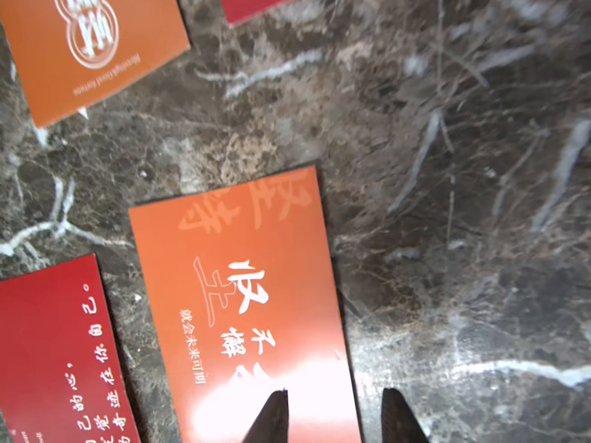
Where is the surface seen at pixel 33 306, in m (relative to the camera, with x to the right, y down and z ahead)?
(-0.152, 0.047, 0.193)

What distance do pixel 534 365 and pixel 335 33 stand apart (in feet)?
0.505

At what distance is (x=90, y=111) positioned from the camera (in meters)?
0.172

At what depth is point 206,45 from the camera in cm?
14.8

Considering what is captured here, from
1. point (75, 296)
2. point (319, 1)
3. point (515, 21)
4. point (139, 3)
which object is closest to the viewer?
point (515, 21)

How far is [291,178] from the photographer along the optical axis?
0.454ft

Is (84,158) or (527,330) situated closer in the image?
(527,330)

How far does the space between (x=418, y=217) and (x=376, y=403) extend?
83 millimetres

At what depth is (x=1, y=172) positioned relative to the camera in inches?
7.69

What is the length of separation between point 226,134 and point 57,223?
4.51 inches

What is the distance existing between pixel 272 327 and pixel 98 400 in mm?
121

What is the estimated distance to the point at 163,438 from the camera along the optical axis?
17.4 cm

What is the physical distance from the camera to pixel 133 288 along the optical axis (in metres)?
0.172

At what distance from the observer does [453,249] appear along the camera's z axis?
0.388ft

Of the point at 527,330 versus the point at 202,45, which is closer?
the point at 527,330

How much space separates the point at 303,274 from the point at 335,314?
0.076 ft

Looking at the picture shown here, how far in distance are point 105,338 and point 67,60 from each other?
14.0 cm

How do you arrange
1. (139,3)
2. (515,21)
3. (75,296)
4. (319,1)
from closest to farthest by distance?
(515,21) < (319,1) < (139,3) < (75,296)

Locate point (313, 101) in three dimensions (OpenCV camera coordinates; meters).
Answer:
(0.009, -0.049, 0.134)

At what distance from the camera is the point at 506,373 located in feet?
0.374

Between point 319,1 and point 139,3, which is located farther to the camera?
point 139,3

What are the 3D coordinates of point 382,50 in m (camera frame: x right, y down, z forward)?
(0.037, -0.066, 0.123)

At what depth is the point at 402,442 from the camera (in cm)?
6.6
